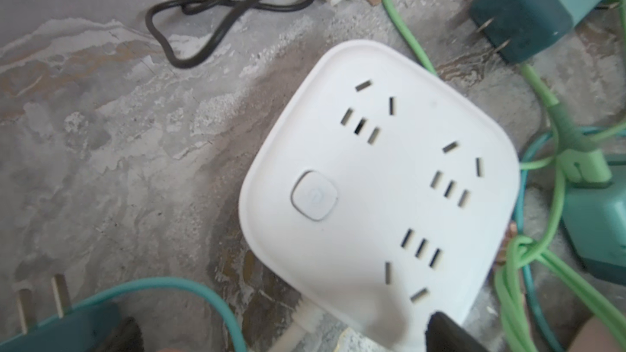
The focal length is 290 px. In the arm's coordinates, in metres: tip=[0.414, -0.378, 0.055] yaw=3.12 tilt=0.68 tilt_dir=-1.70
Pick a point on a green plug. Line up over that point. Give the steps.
Green plug: pixel (580, 158)
Where the gripper would land: (273, 304)
Offset right in the picture ≈ 0.137 m
Offset up in the picture ≈ 0.059 m
Picture right, in the arm's axes = (cos(yaw), sin(yaw)) = (cos(3.12), sin(3.12)) = (-1.000, 0.022)
Picture up, in the arm's axes = (-sin(yaw), cos(yaw)) = (-0.022, -1.000)
Move = offset right · picture right + offset up · picture up = 0.137 · (-1.000, 0.022) + 0.059 · (-0.022, -1.000) = (-0.138, -0.056) m
Target = tip + move = (0.414, -0.378) + (-0.138, -0.056) = (0.276, -0.434) m
Distance to move = √((-0.138)² + (-0.056)²) = 0.149 m
Lined up before moving (within 0.02 m)? 0.149 ≥ 0.02, so no
